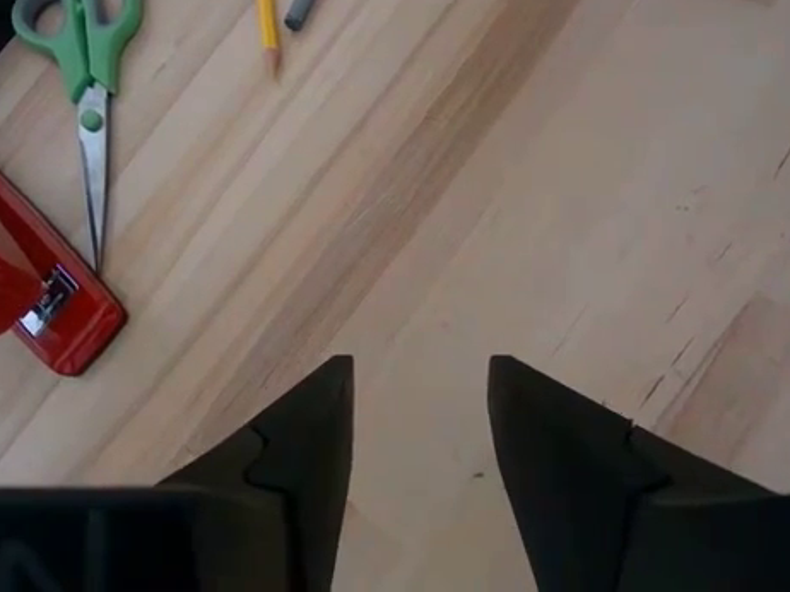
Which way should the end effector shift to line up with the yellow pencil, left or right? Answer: left
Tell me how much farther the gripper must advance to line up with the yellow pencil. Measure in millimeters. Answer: 203
